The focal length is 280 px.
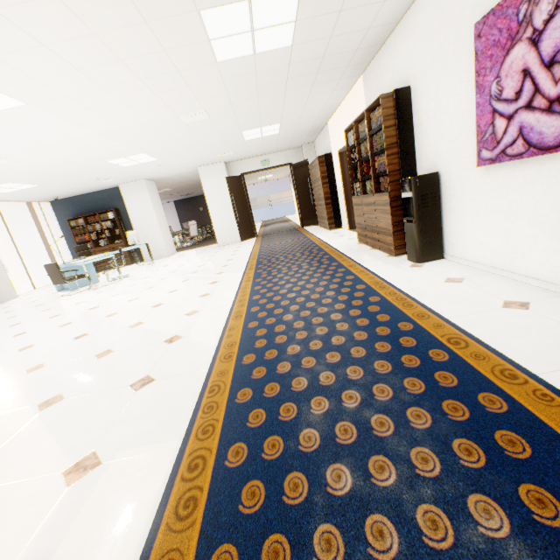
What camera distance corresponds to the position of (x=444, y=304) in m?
2.45

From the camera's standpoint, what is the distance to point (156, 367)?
242 centimetres

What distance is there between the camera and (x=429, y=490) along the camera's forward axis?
1037 mm

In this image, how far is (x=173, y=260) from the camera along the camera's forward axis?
9.77 m

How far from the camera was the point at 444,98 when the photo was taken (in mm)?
3064

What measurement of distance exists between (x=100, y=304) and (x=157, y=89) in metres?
3.86

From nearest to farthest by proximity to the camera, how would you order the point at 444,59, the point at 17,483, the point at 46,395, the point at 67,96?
the point at 17,483
the point at 46,395
the point at 444,59
the point at 67,96

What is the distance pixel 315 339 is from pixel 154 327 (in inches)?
84.9

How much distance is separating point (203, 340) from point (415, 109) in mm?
3884

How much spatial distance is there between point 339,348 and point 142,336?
2337 mm

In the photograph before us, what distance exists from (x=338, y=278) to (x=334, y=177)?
5557 mm

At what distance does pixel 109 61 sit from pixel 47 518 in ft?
13.3

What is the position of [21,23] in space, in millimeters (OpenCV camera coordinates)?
(-2181, -2166, 2361)

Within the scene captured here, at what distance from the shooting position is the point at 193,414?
1.72m

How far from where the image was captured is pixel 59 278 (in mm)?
6938

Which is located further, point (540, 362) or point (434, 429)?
point (540, 362)

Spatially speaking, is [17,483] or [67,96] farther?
[67,96]

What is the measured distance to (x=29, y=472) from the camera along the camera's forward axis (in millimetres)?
1556

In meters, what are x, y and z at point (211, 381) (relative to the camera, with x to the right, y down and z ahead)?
(-0.50, 0.73, 2.03)

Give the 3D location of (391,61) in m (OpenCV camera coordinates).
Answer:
(1.58, -3.10, 3.97)

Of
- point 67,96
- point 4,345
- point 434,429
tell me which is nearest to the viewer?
point 434,429

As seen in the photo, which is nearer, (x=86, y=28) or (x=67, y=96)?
(x=86, y=28)

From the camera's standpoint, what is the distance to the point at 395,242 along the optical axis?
4.17 meters
